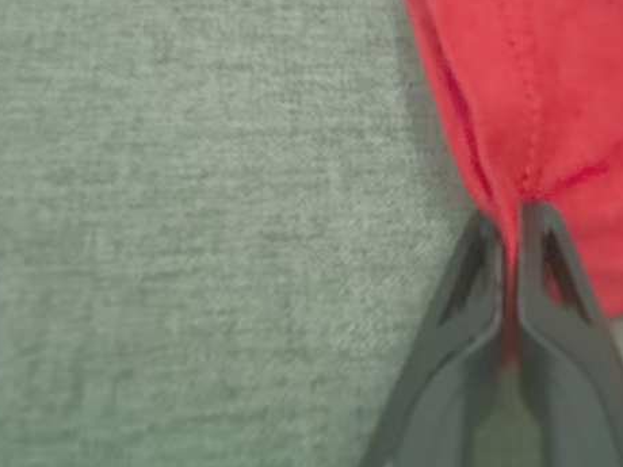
Prompt: How far away from the viewer does the surface at (500, 75) sit?
Response: around 10.7 cm

Prompt: what is distance between the surface at (230, 188) and the surface at (459, 130)
Response: around 3.7 cm

Prompt: Give the depth of the surface at (232, 423) relative to the camera.
Response: around 9.0 cm

Prompt: What is the depth value of the surface at (314, 234)?
Response: around 10.1 cm

Prompt: So how far away from us is the surface at (294, 154) in this picture?
Response: around 10.7 cm

Prompt: Tell me how far it is between the surface at (362, 60) and the surface at (294, 154).
Response: around 2.2 cm

Prompt: camera to the surface at (459, 130) distance pls
Response: around 10.4 cm

